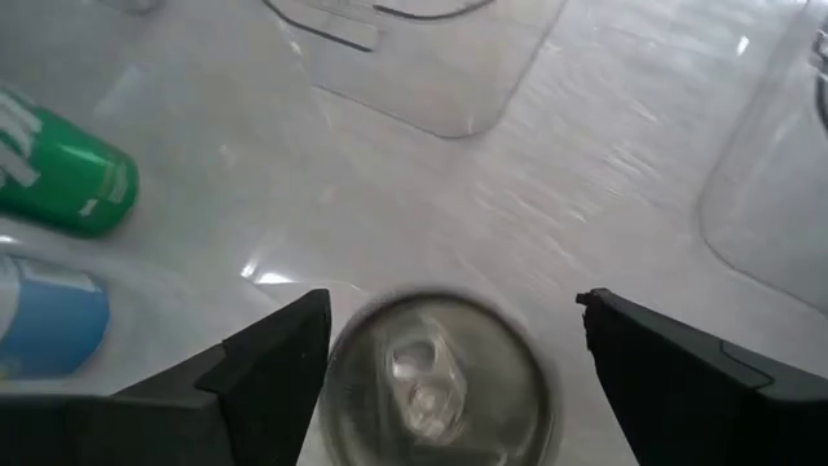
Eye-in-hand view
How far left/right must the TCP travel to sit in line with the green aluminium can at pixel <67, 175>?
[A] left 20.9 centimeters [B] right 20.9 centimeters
[A] left 20.9 centimeters
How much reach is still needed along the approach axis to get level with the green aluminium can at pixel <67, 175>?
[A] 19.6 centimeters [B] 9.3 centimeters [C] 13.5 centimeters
[C] 13.5 centimeters
